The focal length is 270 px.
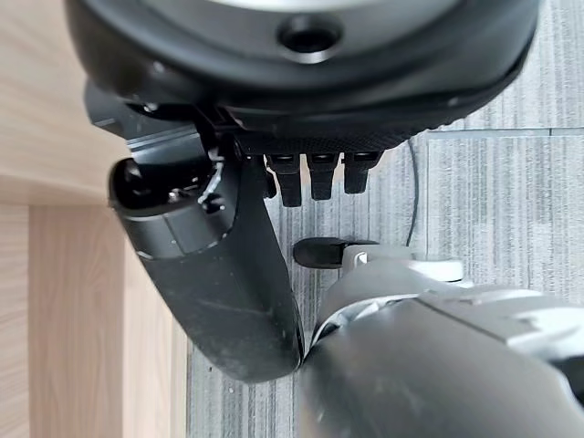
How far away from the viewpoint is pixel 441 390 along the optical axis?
76 millimetres

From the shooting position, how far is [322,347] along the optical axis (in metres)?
0.12

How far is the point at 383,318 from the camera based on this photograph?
118 millimetres

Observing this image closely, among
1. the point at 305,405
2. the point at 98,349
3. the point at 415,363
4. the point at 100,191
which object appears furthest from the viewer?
the point at 98,349

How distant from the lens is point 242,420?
22.71 inches

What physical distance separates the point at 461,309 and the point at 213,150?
0.10 m

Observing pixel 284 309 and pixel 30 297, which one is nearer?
pixel 284 309

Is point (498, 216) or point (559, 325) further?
point (498, 216)

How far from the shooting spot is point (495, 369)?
7.6 centimetres

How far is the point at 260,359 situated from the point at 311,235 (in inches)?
19.34

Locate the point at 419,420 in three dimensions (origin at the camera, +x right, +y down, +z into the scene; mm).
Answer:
(33, 50, 72)

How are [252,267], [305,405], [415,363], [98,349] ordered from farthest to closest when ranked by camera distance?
[98,349], [305,405], [415,363], [252,267]

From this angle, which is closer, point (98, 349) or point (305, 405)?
point (305, 405)

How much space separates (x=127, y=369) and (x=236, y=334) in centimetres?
58.3

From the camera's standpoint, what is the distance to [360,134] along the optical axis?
0.197ft

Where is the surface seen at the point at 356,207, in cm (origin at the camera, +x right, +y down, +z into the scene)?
(13.4, -4.3, 56.6)

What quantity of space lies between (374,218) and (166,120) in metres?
0.54

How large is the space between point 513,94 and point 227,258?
708 mm

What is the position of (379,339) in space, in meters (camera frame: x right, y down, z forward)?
(0.034, 0.043, 0.107)

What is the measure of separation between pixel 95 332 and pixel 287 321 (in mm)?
584

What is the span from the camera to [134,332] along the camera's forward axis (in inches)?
20.51

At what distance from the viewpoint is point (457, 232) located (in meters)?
0.55

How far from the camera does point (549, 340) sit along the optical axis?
8.3 centimetres
